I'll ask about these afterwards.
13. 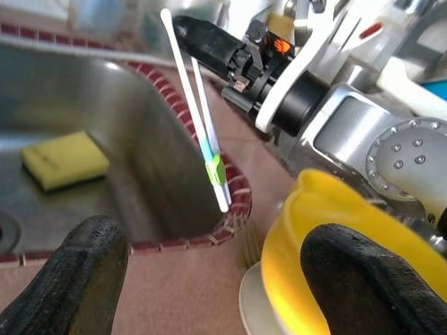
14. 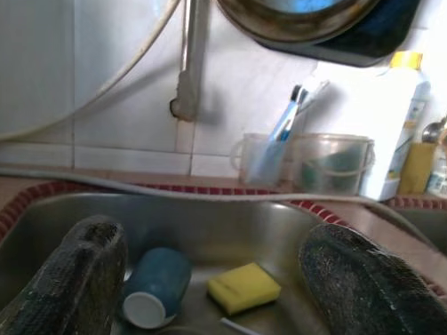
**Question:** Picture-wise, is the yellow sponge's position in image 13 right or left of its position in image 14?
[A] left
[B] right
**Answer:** A

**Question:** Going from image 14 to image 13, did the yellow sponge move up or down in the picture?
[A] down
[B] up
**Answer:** B

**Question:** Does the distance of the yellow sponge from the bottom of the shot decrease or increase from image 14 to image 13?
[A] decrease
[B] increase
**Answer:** B

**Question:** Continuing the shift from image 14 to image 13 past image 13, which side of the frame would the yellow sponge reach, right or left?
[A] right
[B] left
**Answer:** B

